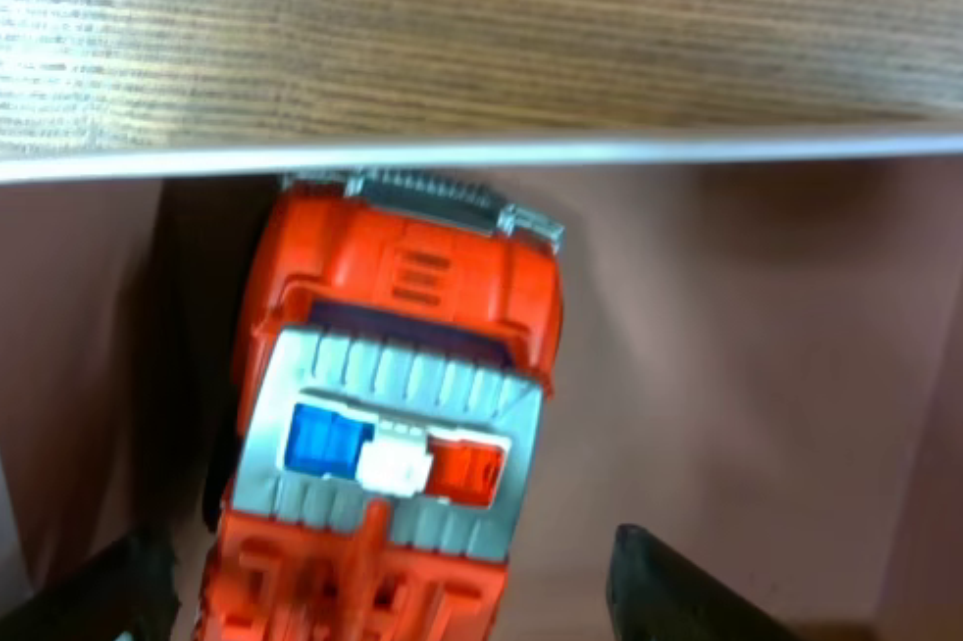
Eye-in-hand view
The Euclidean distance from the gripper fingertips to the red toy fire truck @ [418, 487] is 18 millimeters.
